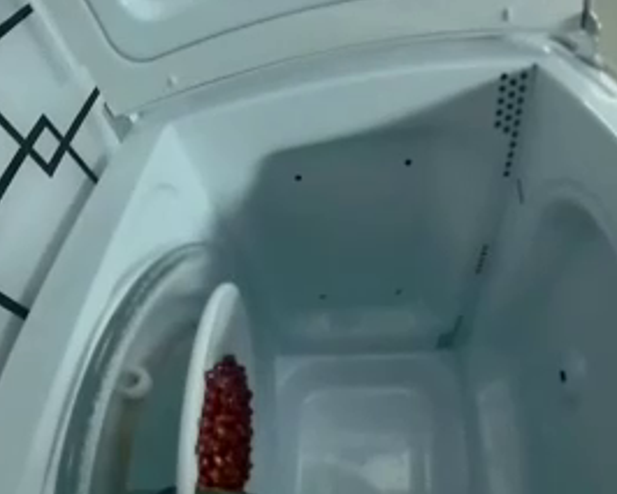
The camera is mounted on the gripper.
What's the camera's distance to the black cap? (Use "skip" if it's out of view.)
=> skip
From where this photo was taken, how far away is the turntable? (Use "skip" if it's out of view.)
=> Close to 8.8cm.
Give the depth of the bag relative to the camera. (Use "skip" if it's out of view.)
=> skip
